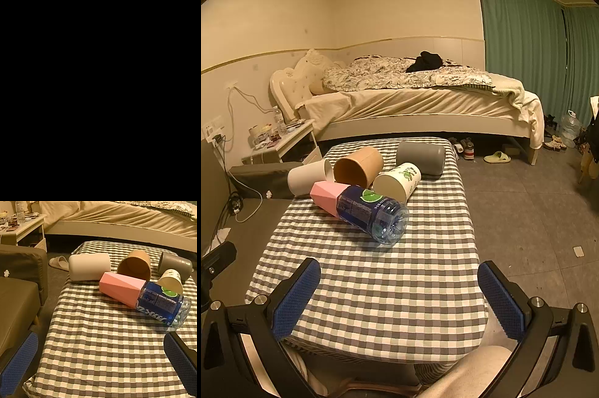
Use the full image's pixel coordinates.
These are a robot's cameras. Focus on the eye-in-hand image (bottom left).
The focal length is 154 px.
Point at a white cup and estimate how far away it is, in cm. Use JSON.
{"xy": [89, 267], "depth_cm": 36.7}
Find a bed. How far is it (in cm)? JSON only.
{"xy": [126, 212], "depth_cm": 118.6}
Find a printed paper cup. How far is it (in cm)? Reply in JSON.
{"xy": [171, 281], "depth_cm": 32.9}
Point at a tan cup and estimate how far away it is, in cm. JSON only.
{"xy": [134, 265], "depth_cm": 37.7}
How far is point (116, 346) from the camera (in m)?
0.27
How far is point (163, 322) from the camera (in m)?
0.30
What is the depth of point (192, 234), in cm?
119.6
